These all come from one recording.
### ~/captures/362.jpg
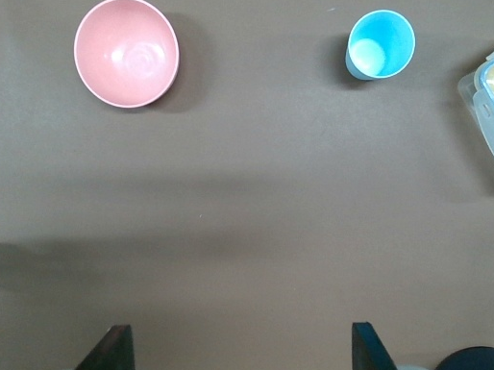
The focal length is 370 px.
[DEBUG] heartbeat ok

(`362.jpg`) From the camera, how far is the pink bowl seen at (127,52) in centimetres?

51.4 centimetres

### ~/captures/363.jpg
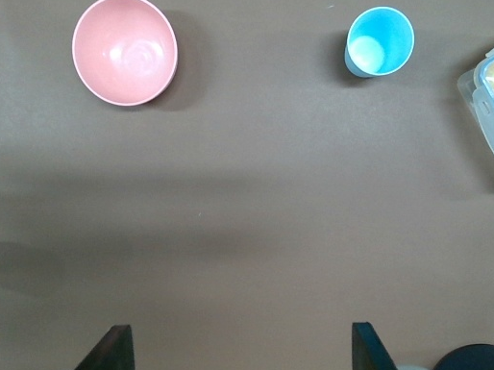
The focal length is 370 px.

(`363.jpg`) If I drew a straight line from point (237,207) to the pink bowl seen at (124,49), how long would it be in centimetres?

26.6 centimetres

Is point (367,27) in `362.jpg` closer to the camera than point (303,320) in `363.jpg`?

Yes

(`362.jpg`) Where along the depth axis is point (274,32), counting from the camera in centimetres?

50.9 centimetres

